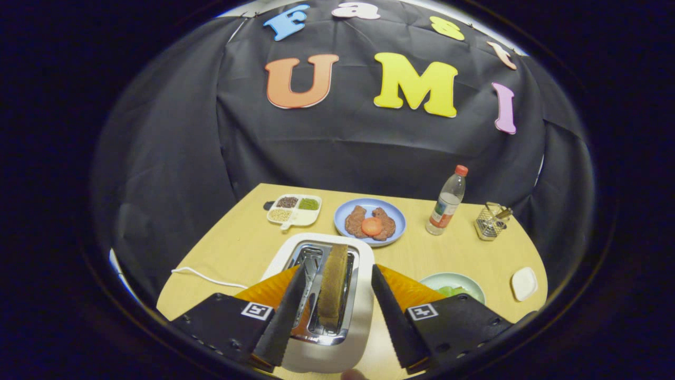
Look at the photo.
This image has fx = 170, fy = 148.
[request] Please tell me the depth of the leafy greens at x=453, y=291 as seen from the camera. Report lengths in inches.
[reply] 9.3
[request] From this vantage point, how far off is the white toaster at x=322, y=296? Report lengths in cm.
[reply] 9.5
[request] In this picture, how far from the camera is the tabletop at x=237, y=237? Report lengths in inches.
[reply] 15.2
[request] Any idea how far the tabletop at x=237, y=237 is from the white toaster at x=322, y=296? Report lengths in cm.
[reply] 40.5
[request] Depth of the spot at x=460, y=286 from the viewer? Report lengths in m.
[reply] 0.246
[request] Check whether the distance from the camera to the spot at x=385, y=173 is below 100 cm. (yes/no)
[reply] yes
